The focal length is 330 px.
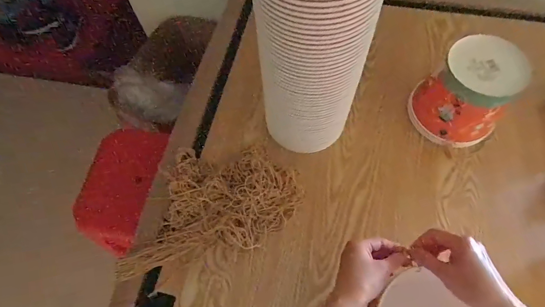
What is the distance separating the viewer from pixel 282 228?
0.585 meters

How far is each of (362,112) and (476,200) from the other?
26.6 cm

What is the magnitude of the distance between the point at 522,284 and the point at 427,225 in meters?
0.170

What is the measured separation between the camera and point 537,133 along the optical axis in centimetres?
64.9

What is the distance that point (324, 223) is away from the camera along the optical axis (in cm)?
59.6

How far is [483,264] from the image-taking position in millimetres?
376

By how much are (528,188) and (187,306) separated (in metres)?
0.643

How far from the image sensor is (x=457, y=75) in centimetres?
54.6

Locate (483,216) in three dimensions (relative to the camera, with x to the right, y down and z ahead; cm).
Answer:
(37.9, 11.3, 59.3)

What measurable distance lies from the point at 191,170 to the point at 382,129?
395 millimetres

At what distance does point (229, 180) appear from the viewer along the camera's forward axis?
0.601m

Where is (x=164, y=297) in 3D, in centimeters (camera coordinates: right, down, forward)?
(-18.4, 24.5, 55.2)

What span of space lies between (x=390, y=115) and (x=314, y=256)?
34.0 centimetres

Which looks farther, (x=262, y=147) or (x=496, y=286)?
(x=262, y=147)

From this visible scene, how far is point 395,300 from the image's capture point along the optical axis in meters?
0.557

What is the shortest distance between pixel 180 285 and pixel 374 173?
410mm

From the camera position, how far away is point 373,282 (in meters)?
0.396

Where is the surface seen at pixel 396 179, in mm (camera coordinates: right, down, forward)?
(236, 50, 627)

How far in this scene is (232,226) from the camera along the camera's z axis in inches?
22.03

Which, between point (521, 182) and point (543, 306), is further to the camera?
point (521, 182)

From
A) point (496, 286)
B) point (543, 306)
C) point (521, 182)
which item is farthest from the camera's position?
point (521, 182)

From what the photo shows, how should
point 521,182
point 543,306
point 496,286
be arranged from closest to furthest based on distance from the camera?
point 496,286 < point 543,306 < point 521,182

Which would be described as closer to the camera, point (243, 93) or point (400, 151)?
point (400, 151)
